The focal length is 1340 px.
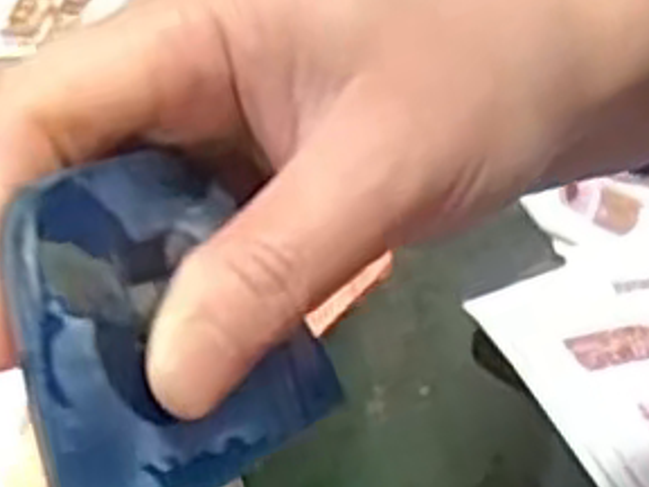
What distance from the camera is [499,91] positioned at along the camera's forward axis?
0.249 metres

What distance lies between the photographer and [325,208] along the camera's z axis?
236mm

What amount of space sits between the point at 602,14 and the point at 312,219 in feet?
0.279

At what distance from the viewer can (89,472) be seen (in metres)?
0.208

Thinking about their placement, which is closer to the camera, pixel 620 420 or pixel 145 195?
pixel 145 195

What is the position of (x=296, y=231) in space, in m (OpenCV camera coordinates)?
(-0.005, -0.002, 0.232)

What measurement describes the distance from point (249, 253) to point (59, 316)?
0.113 ft

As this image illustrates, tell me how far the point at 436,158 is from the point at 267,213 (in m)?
0.032

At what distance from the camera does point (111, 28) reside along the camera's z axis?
24.1 centimetres

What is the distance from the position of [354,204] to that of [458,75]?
3.3 cm

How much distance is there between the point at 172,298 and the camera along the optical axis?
22.4cm

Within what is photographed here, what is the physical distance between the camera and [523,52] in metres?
0.256

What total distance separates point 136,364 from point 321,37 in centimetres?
6.7

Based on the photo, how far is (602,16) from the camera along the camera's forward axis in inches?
10.87

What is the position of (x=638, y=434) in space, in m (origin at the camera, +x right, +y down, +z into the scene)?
(0.160, 0.097, 0.675)

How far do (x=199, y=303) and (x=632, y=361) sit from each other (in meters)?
0.536

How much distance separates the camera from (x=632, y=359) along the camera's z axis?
72.7cm

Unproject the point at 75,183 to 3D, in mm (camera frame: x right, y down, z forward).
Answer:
(-41, -10, 224)

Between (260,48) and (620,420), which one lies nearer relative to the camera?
(260,48)

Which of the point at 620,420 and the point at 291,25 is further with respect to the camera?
the point at 620,420

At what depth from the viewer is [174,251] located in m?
0.240
